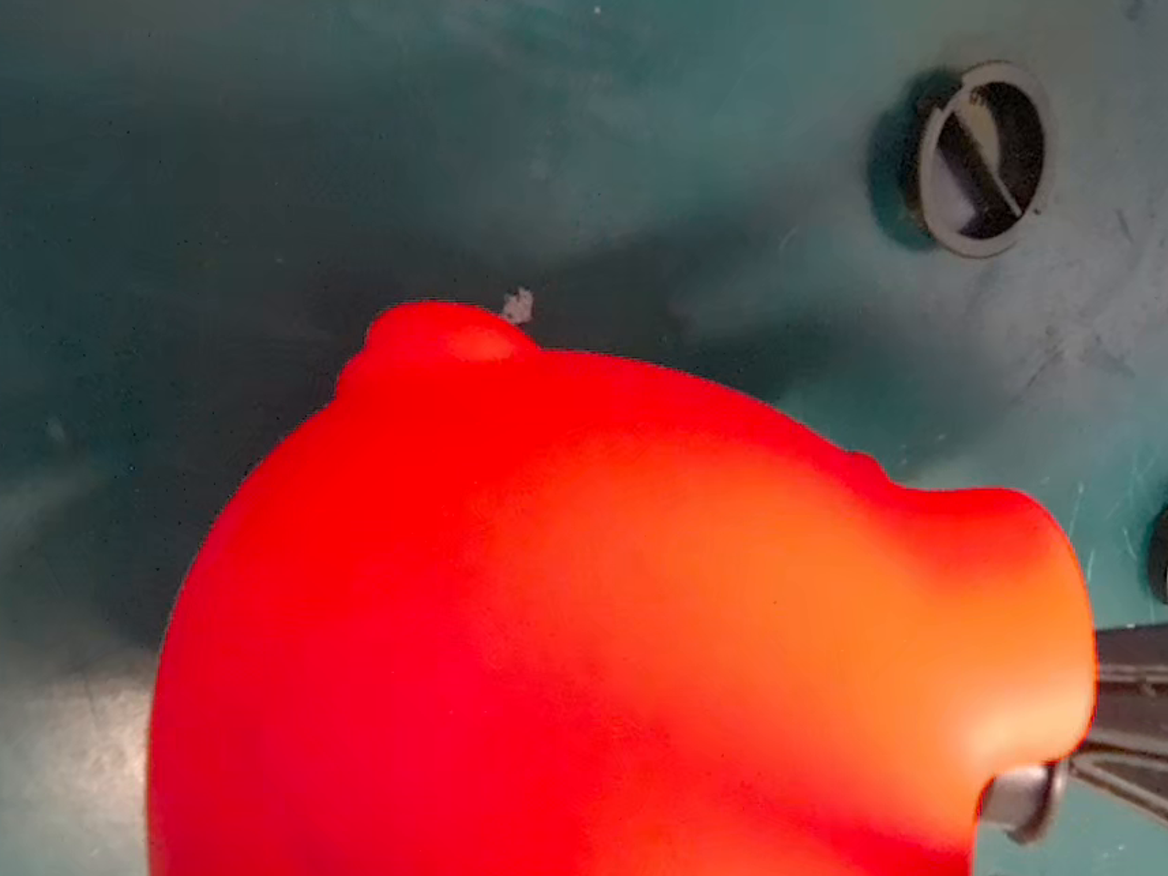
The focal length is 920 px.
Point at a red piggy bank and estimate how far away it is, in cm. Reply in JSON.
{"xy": [600, 684], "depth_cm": 8.4}
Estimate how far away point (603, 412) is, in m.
0.096
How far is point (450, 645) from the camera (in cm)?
8.5
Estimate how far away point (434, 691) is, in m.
0.085
